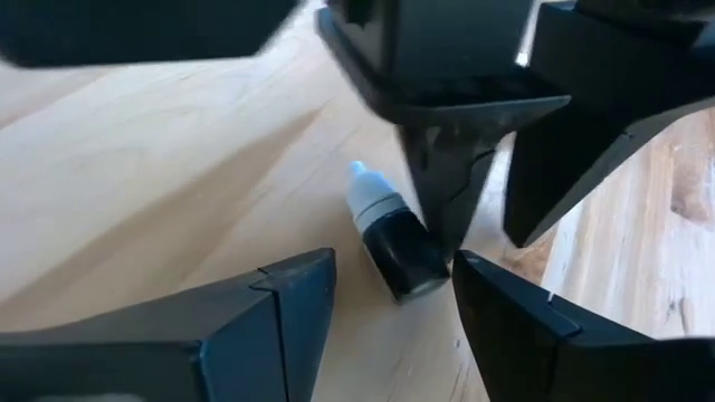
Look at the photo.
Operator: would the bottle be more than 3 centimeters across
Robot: no
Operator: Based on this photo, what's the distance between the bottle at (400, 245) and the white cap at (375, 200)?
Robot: It's about 1.7 centimeters.
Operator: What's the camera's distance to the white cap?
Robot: The depth is 11.0 centimeters.
